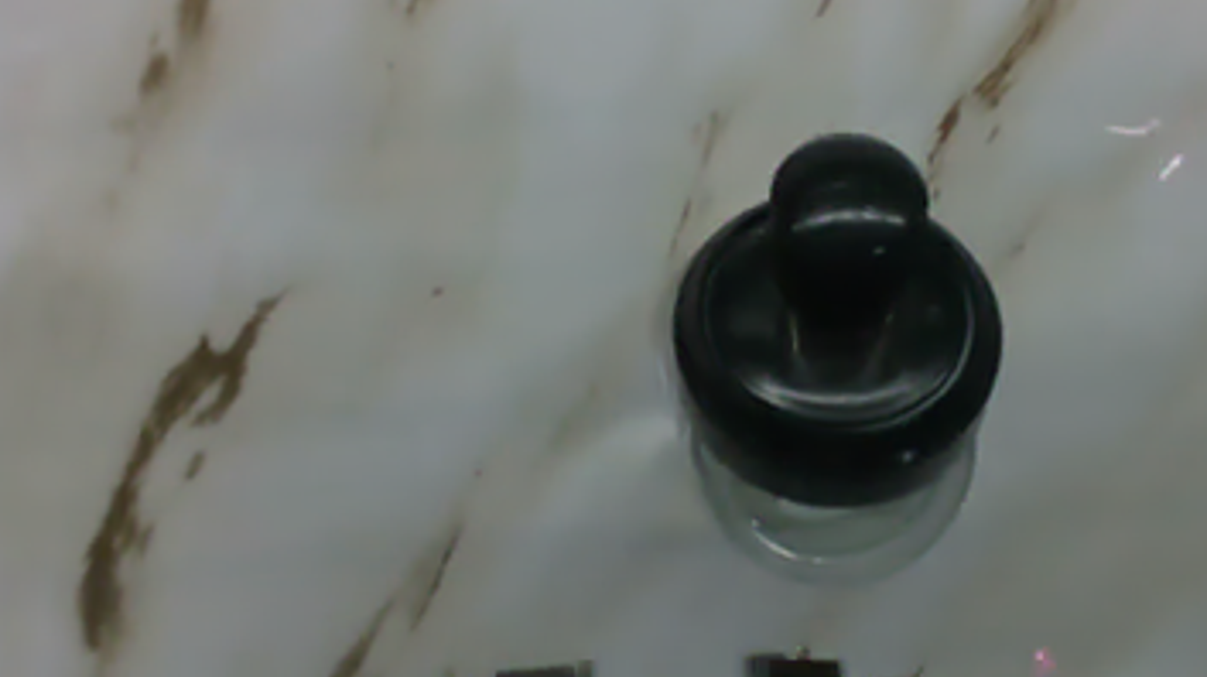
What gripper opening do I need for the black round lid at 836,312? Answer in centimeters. 6.2 centimeters
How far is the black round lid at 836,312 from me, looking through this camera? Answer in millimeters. 282 millimeters
